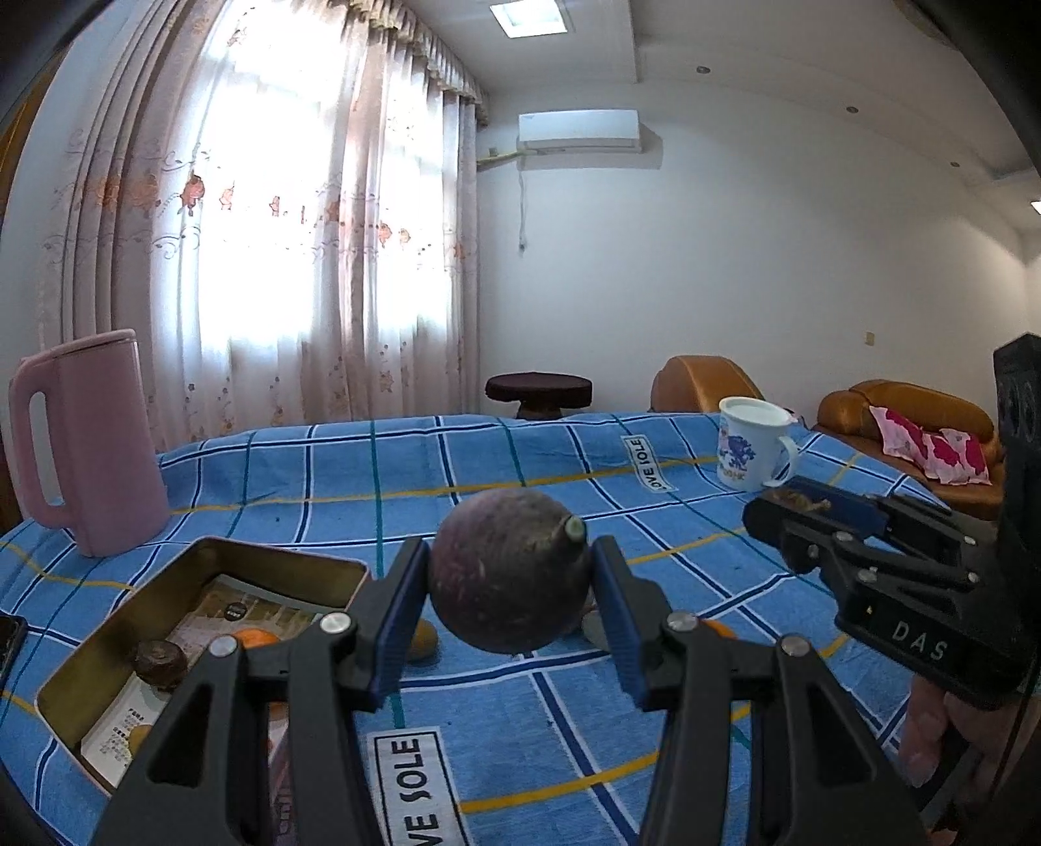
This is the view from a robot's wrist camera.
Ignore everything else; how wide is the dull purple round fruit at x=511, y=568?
4.5 cm.
